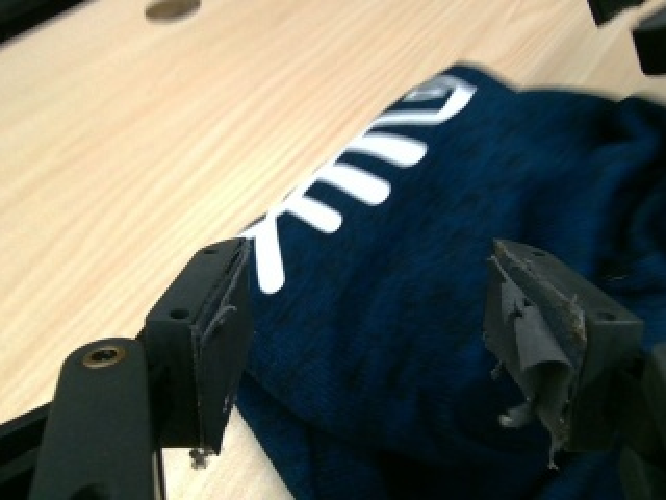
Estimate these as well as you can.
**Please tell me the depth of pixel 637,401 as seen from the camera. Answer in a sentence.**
The depth of pixel 637,401 is 62 mm.

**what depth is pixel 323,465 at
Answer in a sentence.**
Pixel 323,465 has a depth from the camera of 149 mm.

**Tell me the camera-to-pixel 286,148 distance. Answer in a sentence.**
Relative to the camera, pixel 286,148 sits at a depth of 265 mm.

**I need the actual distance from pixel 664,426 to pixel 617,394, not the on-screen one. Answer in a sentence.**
The real-world distance between pixel 664,426 and pixel 617,394 is approximately 12 mm.

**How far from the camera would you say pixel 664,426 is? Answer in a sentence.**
In camera coordinates, pixel 664,426 has a depth of 54 mm.

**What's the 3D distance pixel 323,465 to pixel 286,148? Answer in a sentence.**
The 3D distance between pixel 323,465 and pixel 286,148 comes to 176 mm.

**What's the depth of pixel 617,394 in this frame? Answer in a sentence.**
Pixel 617,394 is at a depth of 66 mm.

